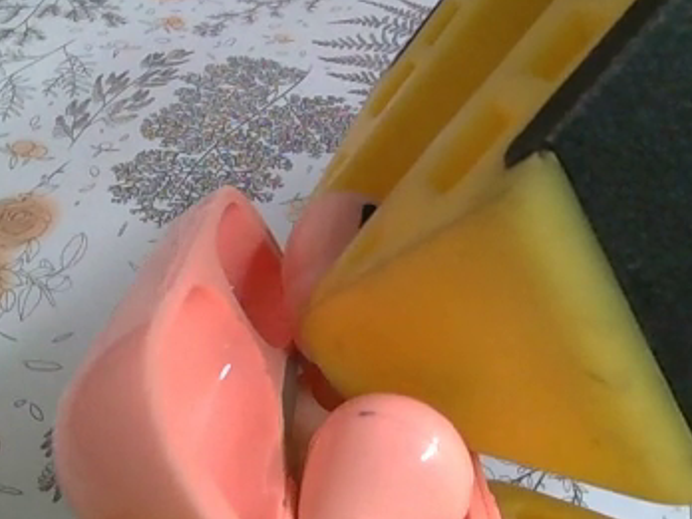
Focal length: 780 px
The charging case at pixel (170,396) closer than the spot at (156,54)? Yes or no?
yes

What's the distance between the charging case at pixel (170,396) and the spot at (0,313)? I need it in millimetres.
around 260 millimeters

Where along the depth axis is the spot at (376,498), counting from the camera? I need it in millimetres.
around 63 millimeters

the spot at (162,323) further than 30 millimeters from cam
Yes or no?
yes

In this image, is the spot at (152,319) over 200 millimeters away from the camera? Yes or no?
no

depth of the spot at (559,510)
I need it in millimetres.
around 79 millimeters

Is the spot at (490,92) nearer the camera than the spot at (0,313) is? Yes or no?
yes

